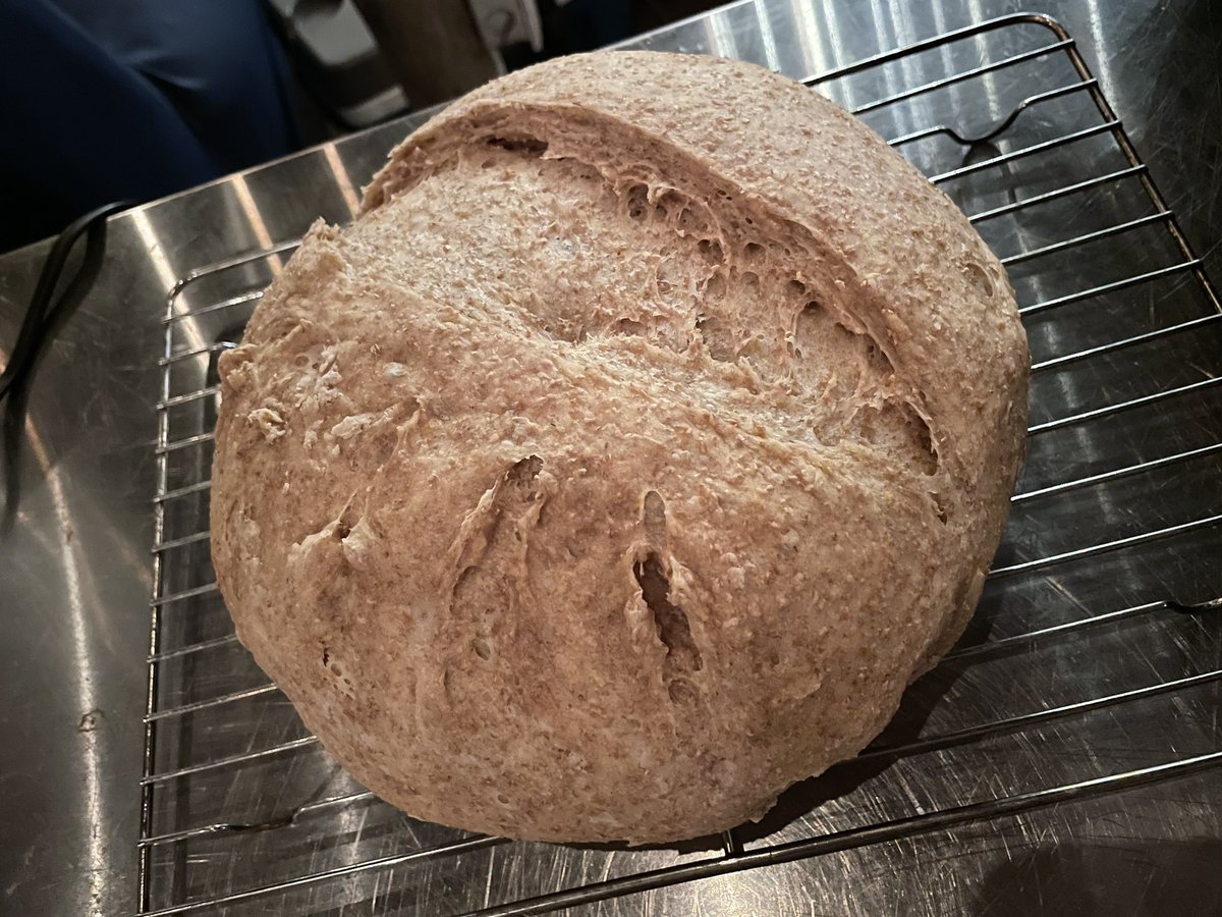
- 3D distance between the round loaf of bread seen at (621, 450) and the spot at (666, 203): 4 inches
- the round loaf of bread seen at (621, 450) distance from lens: 14 inches
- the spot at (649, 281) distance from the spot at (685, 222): 1 inch
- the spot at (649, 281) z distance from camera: 16 inches
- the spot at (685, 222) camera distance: 16 inches
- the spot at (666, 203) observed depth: 16 inches
